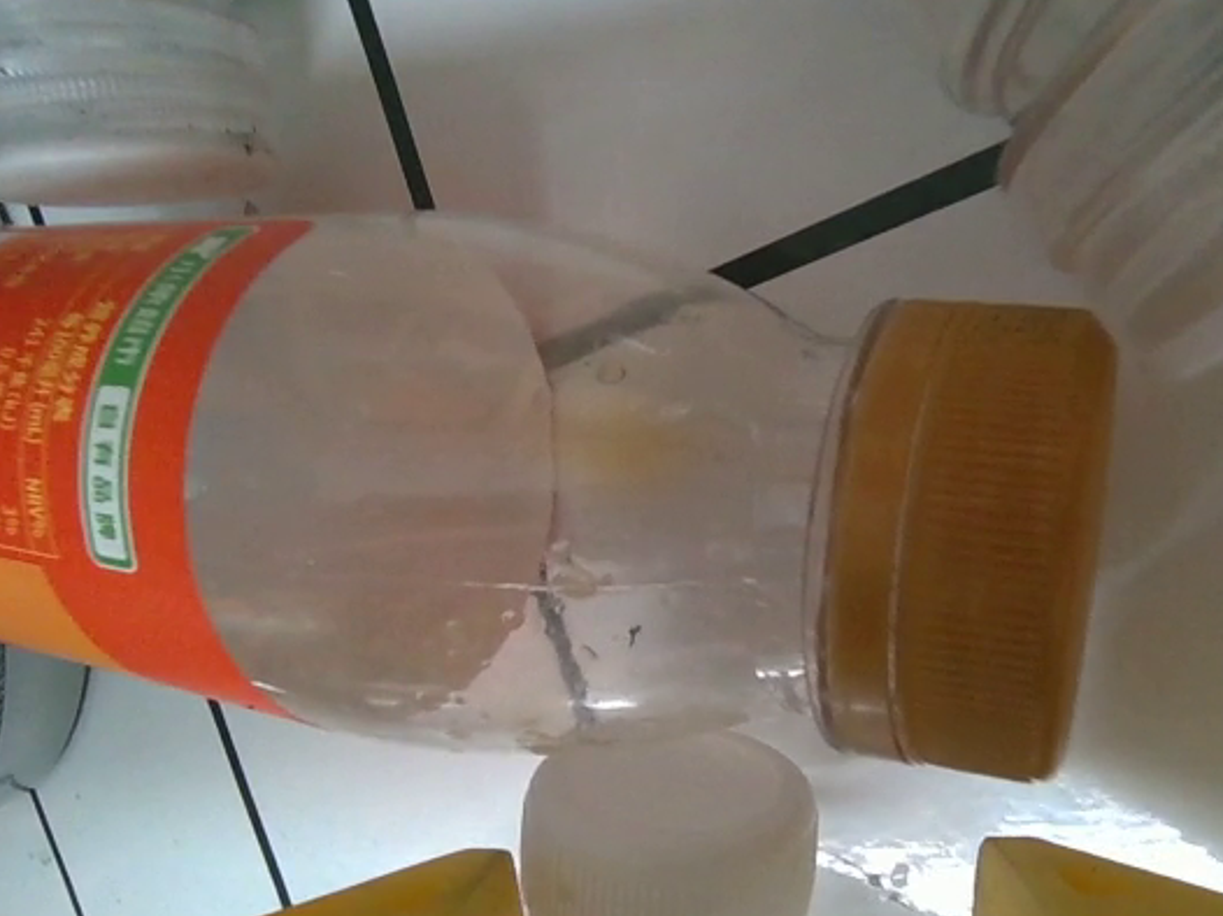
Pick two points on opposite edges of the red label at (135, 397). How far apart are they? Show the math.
Physical span ~ 4.6 cm
Endpoints: (118, 665), (146, 226)
Span in the image = sqrt((146 - 118)**2 + (665 - 226)**2) = 440 px
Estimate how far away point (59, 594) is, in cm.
9.2
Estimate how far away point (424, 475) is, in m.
0.07
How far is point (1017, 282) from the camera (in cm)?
9.7
